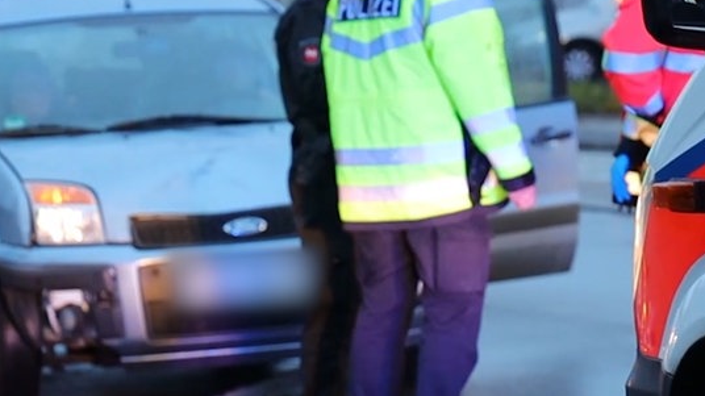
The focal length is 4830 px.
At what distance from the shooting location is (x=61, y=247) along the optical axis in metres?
18.7

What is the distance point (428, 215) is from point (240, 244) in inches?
154

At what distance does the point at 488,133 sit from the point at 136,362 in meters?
4.42

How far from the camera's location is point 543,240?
69.8ft

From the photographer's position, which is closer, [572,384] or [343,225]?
[343,225]

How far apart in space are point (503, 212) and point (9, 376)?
2.81 meters

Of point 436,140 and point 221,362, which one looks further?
point 221,362

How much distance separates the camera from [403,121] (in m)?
14.8

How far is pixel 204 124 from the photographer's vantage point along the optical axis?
794 inches

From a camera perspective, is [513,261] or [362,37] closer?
[362,37]

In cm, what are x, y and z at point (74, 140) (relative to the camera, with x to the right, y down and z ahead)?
(-114, -24, 1978)

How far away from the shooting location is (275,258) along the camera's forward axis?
61.2 feet

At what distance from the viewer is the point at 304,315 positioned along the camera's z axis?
733 inches

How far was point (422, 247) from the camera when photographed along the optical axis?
15.0 m

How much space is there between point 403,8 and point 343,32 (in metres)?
0.40

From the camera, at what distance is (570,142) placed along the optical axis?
2123cm

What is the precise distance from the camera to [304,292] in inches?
724

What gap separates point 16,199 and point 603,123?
39.9 metres

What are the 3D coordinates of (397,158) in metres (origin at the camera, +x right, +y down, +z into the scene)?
(0.14, -0.12, 14.81)

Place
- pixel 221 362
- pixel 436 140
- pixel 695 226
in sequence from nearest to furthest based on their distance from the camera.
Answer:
1. pixel 695 226
2. pixel 436 140
3. pixel 221 362

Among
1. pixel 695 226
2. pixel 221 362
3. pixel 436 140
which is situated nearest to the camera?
pixel 695 226

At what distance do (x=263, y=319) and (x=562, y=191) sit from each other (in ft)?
9.23

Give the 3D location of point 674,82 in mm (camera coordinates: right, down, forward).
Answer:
(950, -342, 14290)
